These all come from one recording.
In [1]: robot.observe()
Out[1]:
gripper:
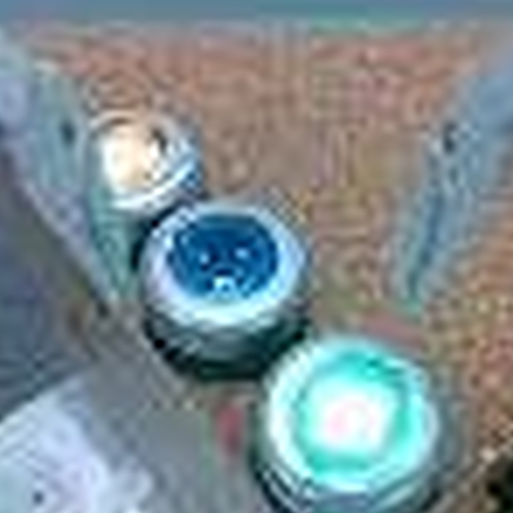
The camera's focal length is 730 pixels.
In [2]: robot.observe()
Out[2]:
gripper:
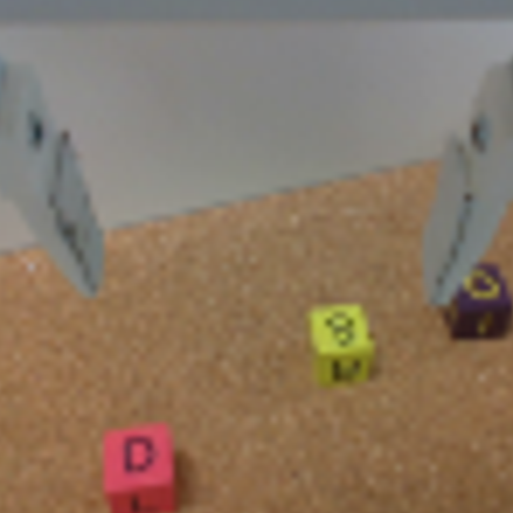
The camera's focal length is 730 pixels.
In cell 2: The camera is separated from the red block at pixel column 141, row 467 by 385 millimetres.
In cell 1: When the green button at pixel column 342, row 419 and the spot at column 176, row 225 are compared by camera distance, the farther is the spot at column 176, row 225.
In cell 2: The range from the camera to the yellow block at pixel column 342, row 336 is 444 millimetres.
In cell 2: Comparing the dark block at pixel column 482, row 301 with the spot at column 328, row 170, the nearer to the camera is the dark block at pixel column 482, row 301.
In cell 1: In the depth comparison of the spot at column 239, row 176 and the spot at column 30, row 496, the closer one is the spot at column 239, row 176.
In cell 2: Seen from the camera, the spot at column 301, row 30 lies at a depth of 561 millimetres.
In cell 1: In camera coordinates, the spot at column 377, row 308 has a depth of 313 millimetres.
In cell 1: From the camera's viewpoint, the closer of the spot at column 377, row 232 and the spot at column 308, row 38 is the spot at column 377, row 232.
